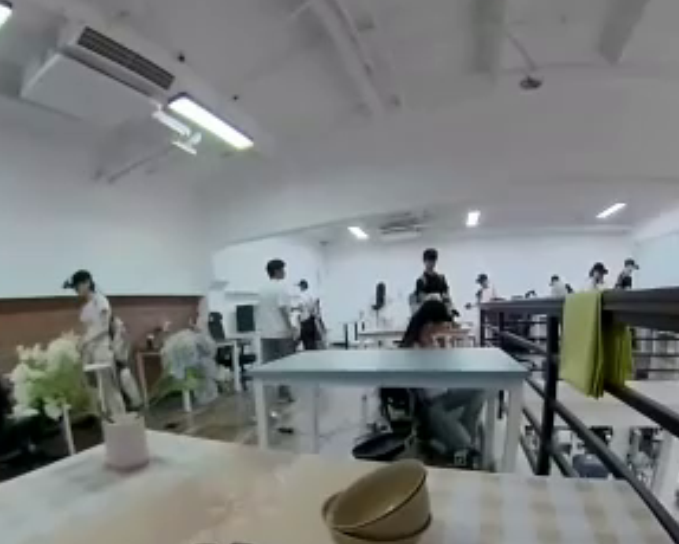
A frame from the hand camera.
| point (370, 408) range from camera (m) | 3.5 |
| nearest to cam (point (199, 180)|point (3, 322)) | point (3, 322) |
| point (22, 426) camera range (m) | 1.5 |
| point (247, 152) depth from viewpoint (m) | 4.8 |
